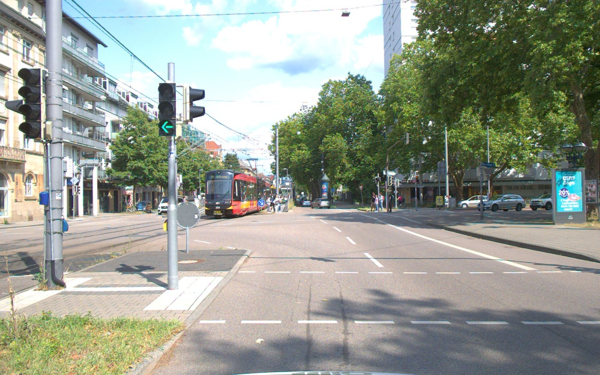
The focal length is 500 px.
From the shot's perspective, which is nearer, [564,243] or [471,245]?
[564,243]

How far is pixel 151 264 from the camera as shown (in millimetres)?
11071

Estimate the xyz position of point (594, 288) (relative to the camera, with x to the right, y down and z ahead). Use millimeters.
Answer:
(4784, 1634, 8328)

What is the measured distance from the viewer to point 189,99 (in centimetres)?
810

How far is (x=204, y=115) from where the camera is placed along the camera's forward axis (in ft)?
26.7

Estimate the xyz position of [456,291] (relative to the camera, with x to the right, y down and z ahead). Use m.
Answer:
(2.44, 1.64, 8.12)

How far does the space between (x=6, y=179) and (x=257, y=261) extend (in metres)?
35.4

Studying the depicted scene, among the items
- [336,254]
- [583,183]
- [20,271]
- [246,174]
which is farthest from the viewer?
[246,174]

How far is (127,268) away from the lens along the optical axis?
10582mm

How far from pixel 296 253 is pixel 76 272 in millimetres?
5586

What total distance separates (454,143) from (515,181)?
87.6ft

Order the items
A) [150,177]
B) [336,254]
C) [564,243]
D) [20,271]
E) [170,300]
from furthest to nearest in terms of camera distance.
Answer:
[150,177] > [564,243] > [336,254] > [20,271] > [170,300]

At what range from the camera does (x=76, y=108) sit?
50.9 meters

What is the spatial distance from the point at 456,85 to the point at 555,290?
1000 inches

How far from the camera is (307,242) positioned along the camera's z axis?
17613mm

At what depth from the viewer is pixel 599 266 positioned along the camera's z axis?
1082cm

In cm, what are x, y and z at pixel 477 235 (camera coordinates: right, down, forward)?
(689, 195, 2021)

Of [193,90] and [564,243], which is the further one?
[564,243]

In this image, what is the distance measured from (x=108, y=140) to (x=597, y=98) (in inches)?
2370

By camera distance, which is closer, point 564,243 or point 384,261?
point 384,261

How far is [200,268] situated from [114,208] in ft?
221

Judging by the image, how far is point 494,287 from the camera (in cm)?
843

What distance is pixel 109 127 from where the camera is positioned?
235 ft
